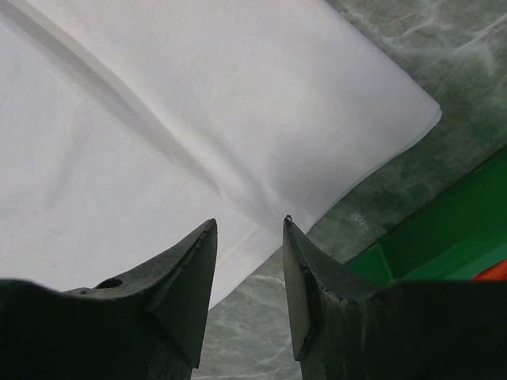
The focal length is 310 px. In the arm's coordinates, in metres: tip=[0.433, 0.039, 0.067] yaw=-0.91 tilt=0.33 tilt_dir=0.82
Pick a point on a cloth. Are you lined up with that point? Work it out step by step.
Cloth: at (157, 118)
Where the gripper would land: (256, 175)
Gap right in the image ≈ -0.056 m
Gap up in the image ≈ 0.035 m
Image right, in the arm's axes = (cos(yaw), sin(yaw)) = (cos(-0.91), sin(-0.91)) = (0.614, -0.790)
Image up, in the arm's axes = (-sin(yaw), cos(yaw)) = (0.790, 0.614)
Move = gap right · image right + gap up · image up = -0.056 · (0.614, -0.790) + 0.035 · (0.790, 0.614) = (-0.007, 0.066) m
Goal = tip + move = (0.433, 0.039) + (-0.007, 0.066) = (0.426, 0.105) m
Distance to move = √((-0.007)² + 0.066²) = 0.066 m
Lined up (within 0.02 m)? 0.066 ≥ 0.02, so no
